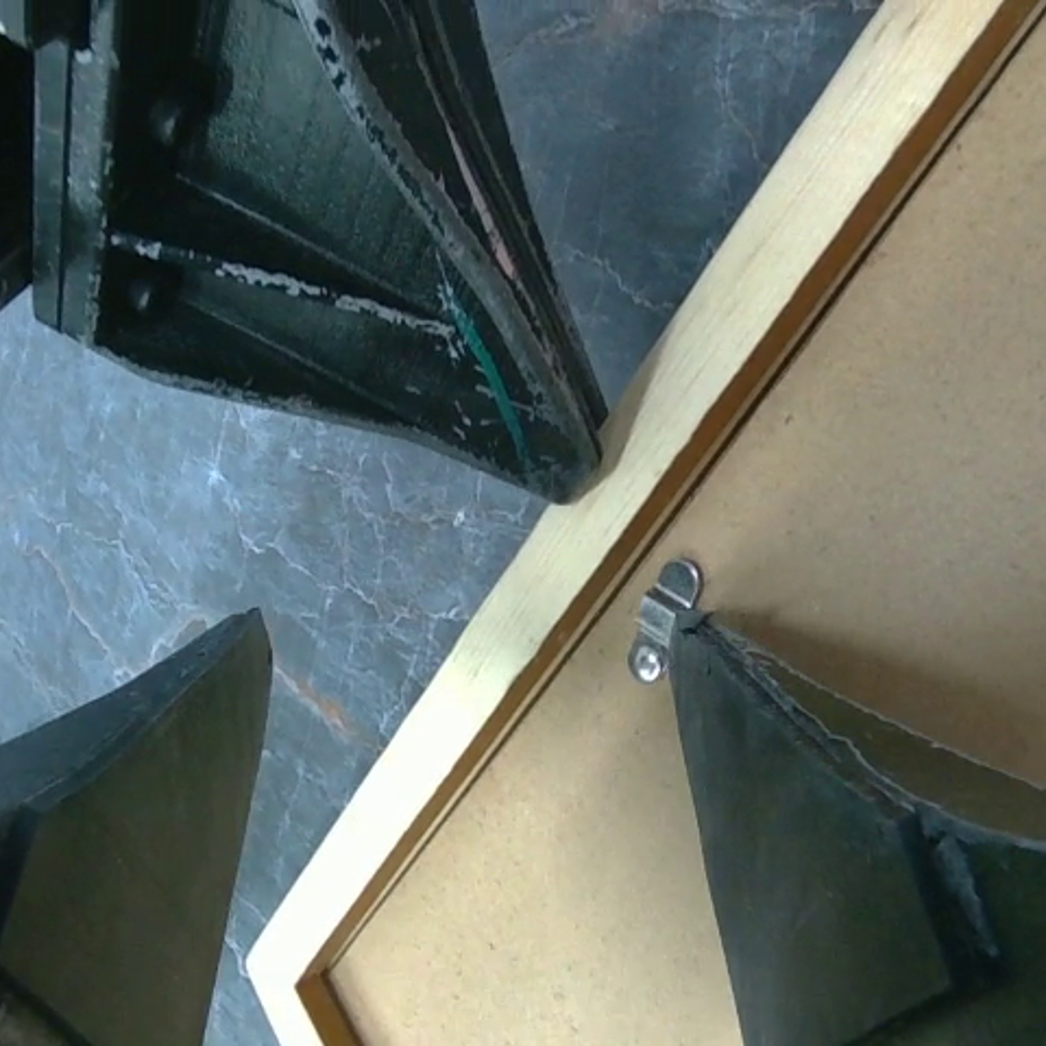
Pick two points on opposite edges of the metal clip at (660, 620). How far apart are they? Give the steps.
Actual size: about 2.2 cm
Edge pixels: (637, 677), (686, 561)
Apparent size = sqrt((686 - 637)^2 + (677 - 561)^2) = 126 px
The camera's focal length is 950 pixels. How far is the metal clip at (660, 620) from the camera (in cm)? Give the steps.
Depth = focal length * actual size / apparent size = 950 * 2.2 / 126 = 16.6 cm
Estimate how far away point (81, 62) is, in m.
0.104
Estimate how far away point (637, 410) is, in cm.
15.0
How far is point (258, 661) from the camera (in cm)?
13.8
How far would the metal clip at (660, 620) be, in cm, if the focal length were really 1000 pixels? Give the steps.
Depth = focal length * actual size / apparent size = 1000 * 2.2 / 126 = 17.5 cm
